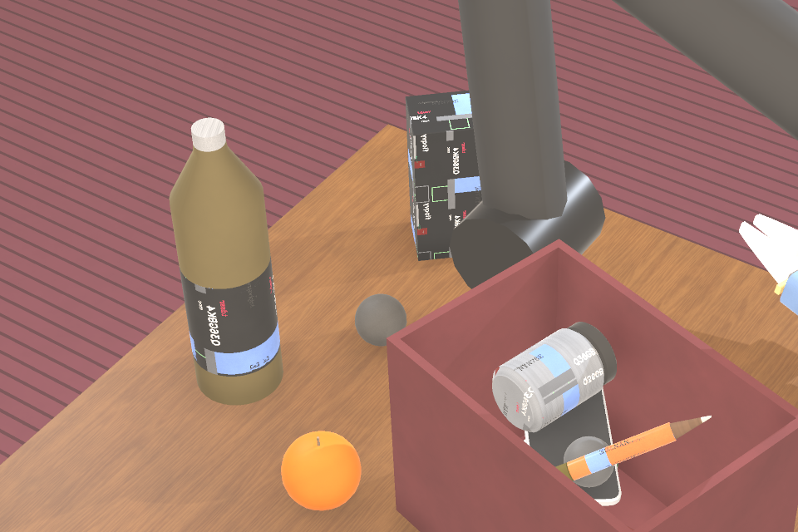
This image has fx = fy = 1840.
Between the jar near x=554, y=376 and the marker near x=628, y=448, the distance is 0.10 metres.
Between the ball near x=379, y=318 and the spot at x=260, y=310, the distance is 0.14 metres.
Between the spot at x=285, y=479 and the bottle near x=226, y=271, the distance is 0.20 metres.
